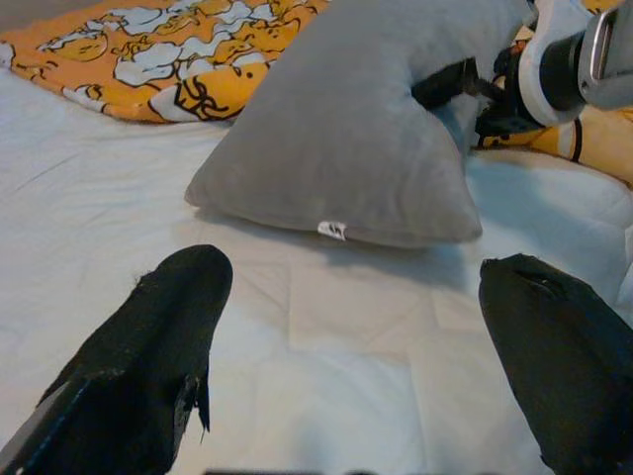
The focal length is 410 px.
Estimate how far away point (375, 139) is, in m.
0.31
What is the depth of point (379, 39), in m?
0.36
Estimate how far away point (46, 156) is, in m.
0.55
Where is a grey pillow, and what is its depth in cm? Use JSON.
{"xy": [366, 130], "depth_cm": 31.3}
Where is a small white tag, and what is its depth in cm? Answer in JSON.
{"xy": [333, 231], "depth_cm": 32.7}
